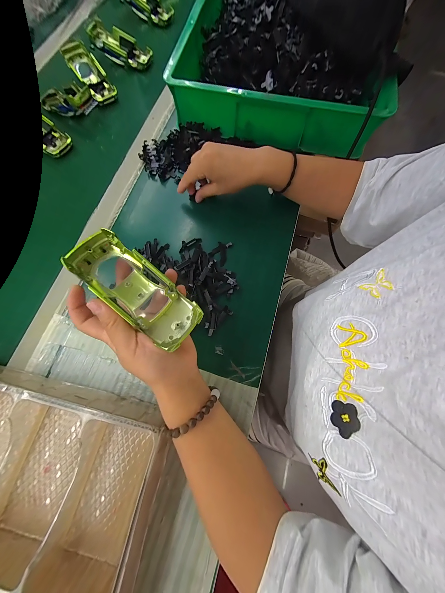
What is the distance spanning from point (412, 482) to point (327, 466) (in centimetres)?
6.4

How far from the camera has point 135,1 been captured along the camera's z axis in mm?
473

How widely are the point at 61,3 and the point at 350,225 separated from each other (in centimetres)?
93.0

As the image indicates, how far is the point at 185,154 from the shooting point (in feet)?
1.21

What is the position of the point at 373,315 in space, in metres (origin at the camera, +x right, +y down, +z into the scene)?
(0.144, 0.018, 0.185)

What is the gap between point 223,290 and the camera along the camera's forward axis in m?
0.29

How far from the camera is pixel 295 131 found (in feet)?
1.11

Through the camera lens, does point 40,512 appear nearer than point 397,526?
No

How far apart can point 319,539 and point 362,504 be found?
0.07m

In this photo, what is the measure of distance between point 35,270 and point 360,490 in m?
0.73

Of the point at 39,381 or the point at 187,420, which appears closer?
the point at 187,420

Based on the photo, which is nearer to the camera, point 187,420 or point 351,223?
point 187,420

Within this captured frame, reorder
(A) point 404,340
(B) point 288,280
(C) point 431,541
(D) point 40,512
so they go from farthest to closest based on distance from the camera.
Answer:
(B) point 288,280 > (D) point 40,512 > (A) point 404,340 > (C) point 431,541

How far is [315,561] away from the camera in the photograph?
0.16 m

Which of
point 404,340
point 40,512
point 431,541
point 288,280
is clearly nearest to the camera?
point 431,541

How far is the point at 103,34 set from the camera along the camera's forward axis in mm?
437

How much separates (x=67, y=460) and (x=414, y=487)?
330 millimetres

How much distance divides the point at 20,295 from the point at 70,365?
0.38m

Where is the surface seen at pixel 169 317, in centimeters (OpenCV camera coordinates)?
(-5.4, 2.1, 19.8)

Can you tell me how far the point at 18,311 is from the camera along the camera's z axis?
1.556 ft

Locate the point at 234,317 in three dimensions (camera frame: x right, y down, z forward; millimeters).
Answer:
(18, 32, 287)

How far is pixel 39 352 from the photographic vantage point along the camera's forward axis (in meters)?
0.27

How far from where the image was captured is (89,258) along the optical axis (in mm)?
195
